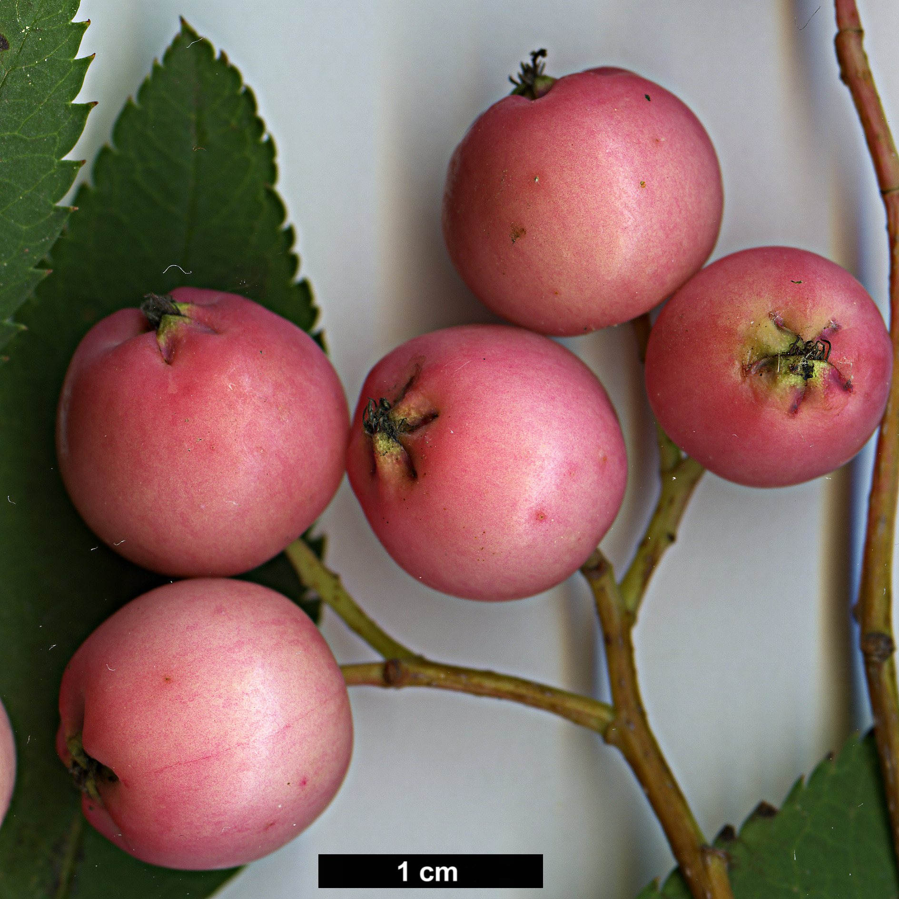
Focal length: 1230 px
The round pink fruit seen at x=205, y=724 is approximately 12mm in width.
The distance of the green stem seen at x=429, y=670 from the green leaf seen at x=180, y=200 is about 25mm.
